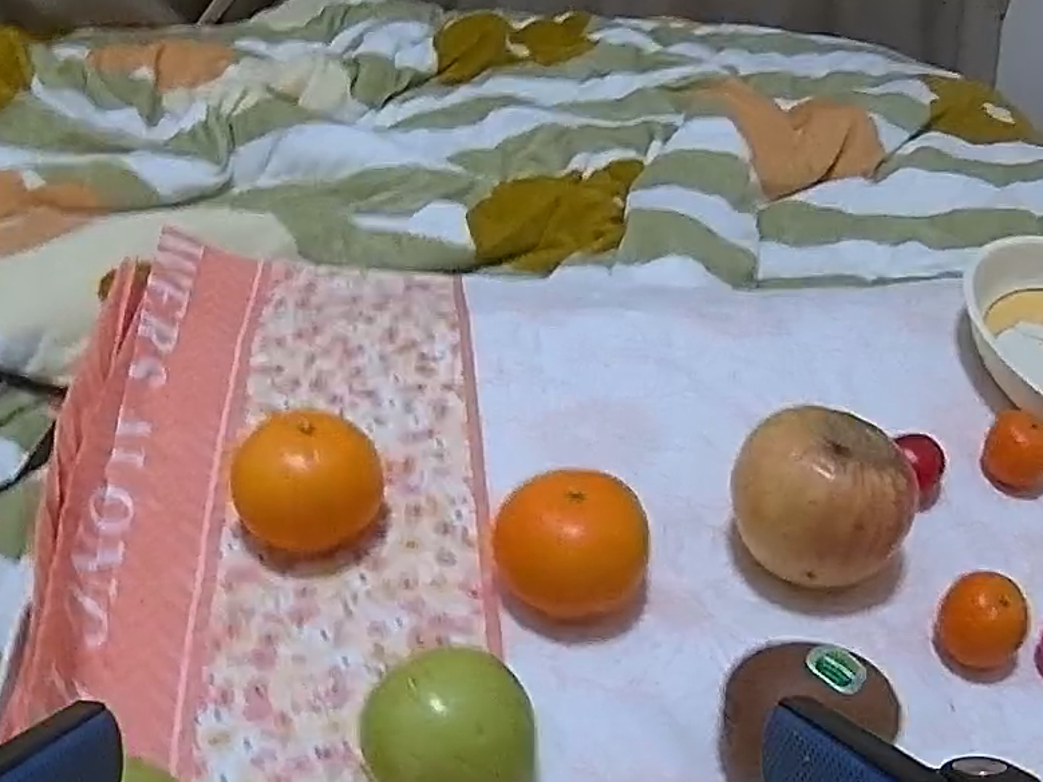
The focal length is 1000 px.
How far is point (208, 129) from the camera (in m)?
1.007
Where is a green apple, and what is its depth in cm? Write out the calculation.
Position in the image: (449, 723)
Edges: (360, 748), (533, 726)
Span in pixels = √((533 - 360)² + (748 - 726)²) = 174 px
Actual span ≈ 5.2 cm
Depth = focal length × actual span / span in pixels = 1000 × 5.2 / 174 = 29.9 cm
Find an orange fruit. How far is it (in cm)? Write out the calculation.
Position in the image: (568, 537)
Edges: (493, 544), (647, 544)
Span in pixels = 647 - 493 = 154 px
Actual span ≈ 5.5 cm
Depth = focal length × actual span / span in pixels = 1000 × 5.5 / 154 = 35.7 cm
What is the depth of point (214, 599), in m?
0.377
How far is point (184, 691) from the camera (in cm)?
34.7
